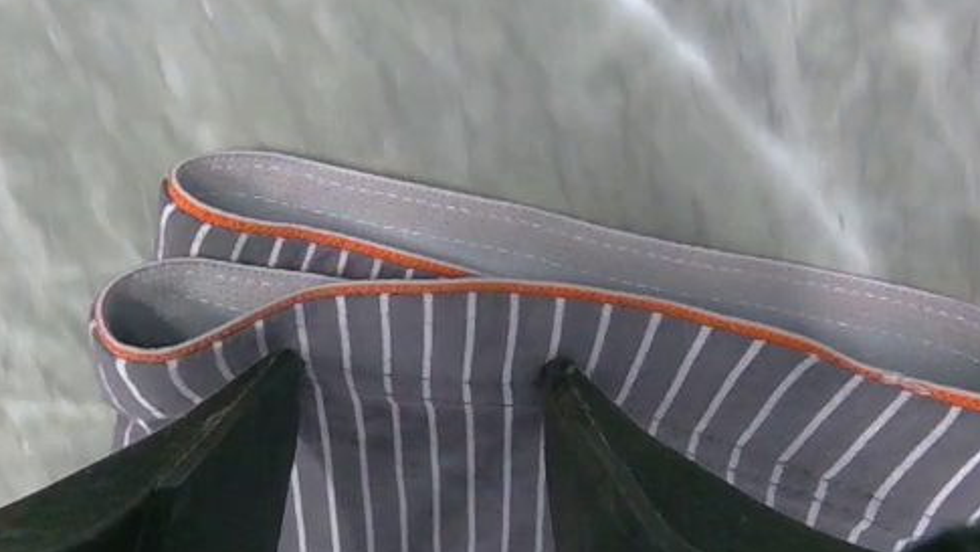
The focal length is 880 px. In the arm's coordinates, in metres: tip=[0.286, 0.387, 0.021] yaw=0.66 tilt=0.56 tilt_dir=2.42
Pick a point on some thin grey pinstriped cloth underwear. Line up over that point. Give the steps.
Thin grey pinstriped cloth underwear: at (888, 411)
Going straight down, the gripper lands at: (417, 369)
Gap right in the image ≈ 0.078 m
Gap up in the image ≈ -0.002 m
Image right, in the arm's axes = (cos(yaw), sin(yaw)) = (cos(0.66), sin(0.66)) = (0.790, 0.613)
Image up, in the arm's axes = (-sin(yaw), cos(yaw)) = (-0.613, 0.790)
Move = gap right * image right + gap up * image up = 0.078 * (0.790, 0.613) + (-0.002) * (-0.613, 0.790) = (0.063, 0.046) m
New position = tip + move = (0.286, 0.387) + (0.063, 0.046) = (0.349, 0.433) m
Distance to move = sqrt(0.063^2 + 0.046^2) = 0.078 m
Lined up already (within 0.02 m)? 0.078 >= 0.02, so no
